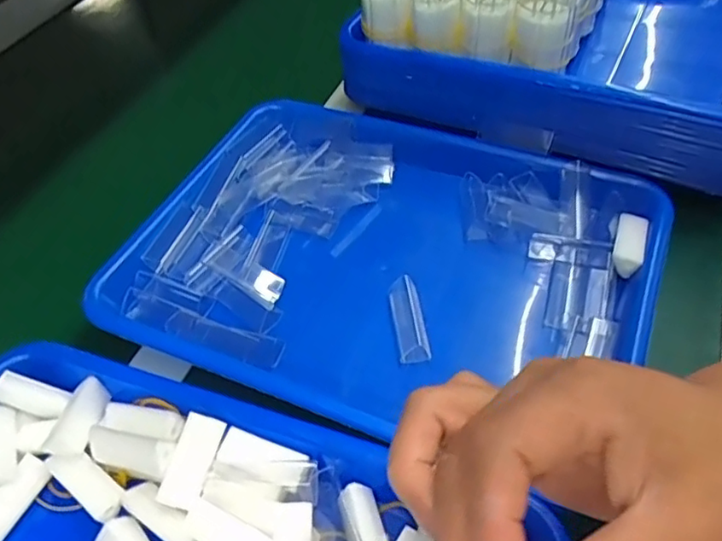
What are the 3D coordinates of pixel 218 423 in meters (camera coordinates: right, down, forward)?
(-0.075, 0.081, 0.320)

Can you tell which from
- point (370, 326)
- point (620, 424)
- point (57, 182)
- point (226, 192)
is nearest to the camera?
point (620, 424)

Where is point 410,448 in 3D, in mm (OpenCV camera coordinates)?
(16, 57, 196)

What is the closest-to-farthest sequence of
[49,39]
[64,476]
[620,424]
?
[620,424] < [64,476] < [49,39]

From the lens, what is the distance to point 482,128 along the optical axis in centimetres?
47.1

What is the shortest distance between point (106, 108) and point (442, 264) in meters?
1.448

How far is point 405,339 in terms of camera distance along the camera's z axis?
376 millimetres

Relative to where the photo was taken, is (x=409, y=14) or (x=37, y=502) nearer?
(x=37, y=502)

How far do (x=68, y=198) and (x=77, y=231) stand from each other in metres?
0.097

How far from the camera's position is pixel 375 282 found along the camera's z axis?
41.4 cm

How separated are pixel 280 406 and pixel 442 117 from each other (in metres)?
0.271

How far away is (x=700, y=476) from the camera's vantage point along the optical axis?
17.2cm

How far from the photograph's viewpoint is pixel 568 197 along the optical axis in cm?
44.2

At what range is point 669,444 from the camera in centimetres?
17.5

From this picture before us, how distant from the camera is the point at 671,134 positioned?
40.9 cm

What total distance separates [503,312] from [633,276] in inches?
3.37

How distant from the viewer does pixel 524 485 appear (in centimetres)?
15.9

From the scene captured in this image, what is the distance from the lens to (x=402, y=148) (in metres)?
0.482

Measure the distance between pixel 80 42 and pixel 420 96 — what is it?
131.5 cm

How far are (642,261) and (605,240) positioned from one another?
0.092 ft

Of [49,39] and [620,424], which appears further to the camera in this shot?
[49,39]

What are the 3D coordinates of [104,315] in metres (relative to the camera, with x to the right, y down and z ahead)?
(-0.161, 0.028, 0.380)

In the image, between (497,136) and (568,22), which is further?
(497,136)
